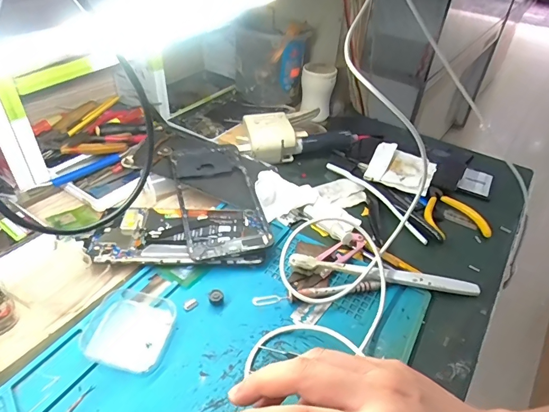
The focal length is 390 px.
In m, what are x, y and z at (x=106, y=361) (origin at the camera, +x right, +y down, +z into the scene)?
(-0.130, 0.121, 0.307)

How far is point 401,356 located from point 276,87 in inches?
17.83

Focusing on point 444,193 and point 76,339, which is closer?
point 76,339

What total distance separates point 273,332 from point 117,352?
126 millimetres

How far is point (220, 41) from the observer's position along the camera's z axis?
2.326ft

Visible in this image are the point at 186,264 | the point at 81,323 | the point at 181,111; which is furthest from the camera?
the point at 181,111

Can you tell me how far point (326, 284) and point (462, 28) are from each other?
182.1 cm

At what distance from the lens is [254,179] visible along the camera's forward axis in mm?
472

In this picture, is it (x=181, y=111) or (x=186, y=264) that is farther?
(x=181, y=111)

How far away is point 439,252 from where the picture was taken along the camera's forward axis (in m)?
0.425

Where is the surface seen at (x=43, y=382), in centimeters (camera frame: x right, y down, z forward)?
(-17.3, 13.2, 29.5)

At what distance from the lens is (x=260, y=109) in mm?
643

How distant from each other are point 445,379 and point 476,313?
83mm

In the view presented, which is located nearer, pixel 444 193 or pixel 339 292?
pixel 339 292

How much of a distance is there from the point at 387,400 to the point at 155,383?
180mm

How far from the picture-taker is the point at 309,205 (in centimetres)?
46.0

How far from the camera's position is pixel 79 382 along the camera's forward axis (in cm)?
29.7

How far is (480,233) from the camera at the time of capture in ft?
1.479

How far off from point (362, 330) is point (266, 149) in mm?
262

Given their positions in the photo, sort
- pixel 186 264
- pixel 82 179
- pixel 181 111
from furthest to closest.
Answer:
1. pixel 181 111
2. pixel 82 179
3. pixel 186 264

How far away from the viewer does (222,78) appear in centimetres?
73.9

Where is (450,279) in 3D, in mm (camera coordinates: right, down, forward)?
(172, 71, 385)

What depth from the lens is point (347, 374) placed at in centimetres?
22.8
